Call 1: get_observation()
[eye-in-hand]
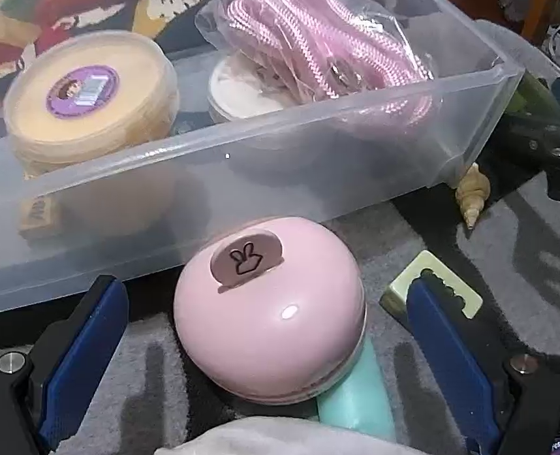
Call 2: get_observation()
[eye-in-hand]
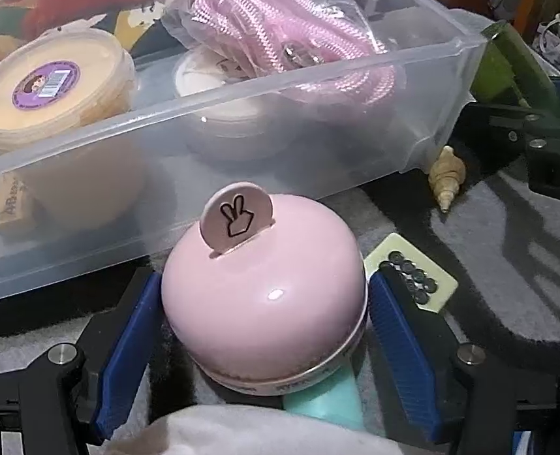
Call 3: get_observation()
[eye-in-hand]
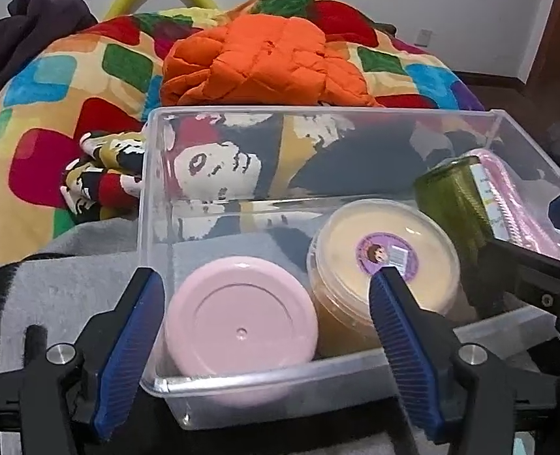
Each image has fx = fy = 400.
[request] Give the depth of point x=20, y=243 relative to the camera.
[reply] About 39.4 centimeters.
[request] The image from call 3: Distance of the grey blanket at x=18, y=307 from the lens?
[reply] About 18.7 centimeters.
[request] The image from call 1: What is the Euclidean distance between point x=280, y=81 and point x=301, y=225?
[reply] About 8.3 centimeters.
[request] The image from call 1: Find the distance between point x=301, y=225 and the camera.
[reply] About 12.7 centimeters.
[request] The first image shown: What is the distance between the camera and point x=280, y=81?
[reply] About 17.6 centimeters.
